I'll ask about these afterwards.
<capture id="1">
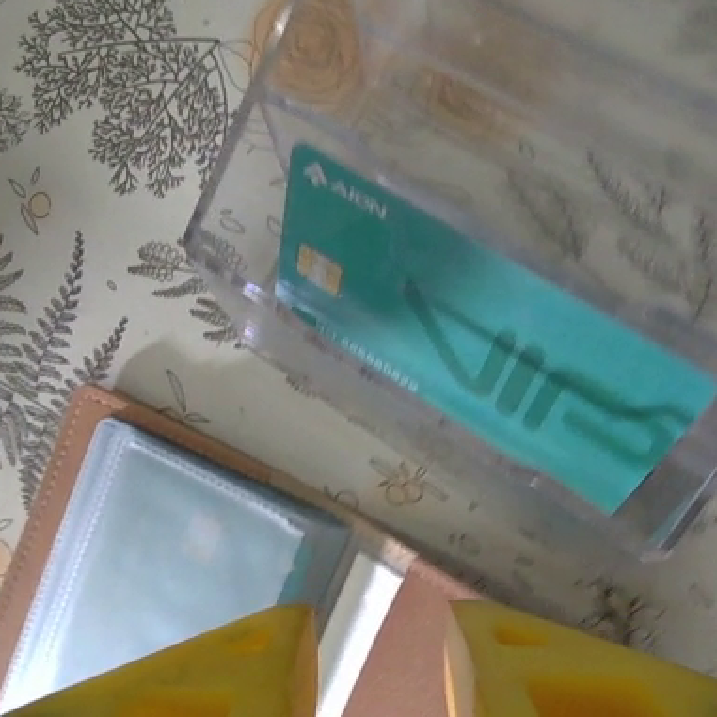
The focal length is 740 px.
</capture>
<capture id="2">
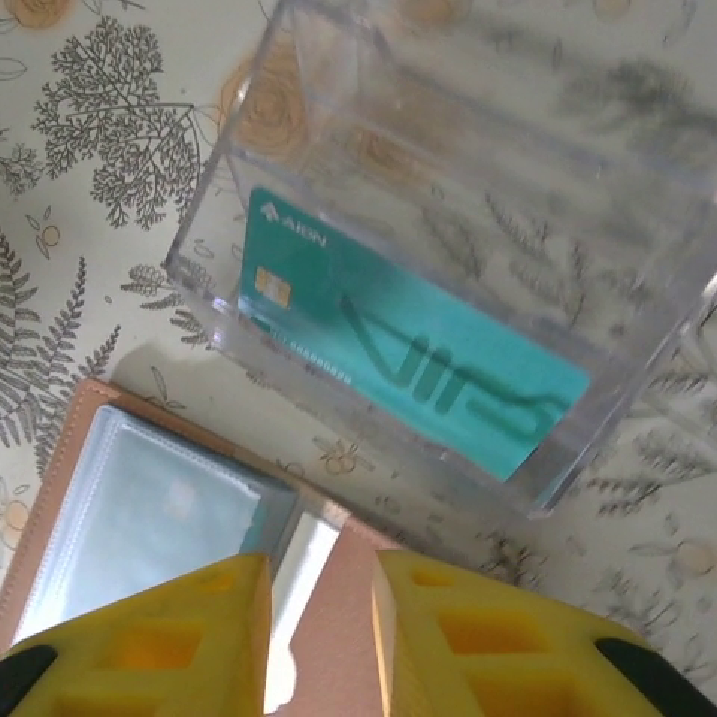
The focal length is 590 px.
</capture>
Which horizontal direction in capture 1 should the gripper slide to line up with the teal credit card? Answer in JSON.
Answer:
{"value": "right"}
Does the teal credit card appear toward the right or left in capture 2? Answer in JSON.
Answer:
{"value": "right"}
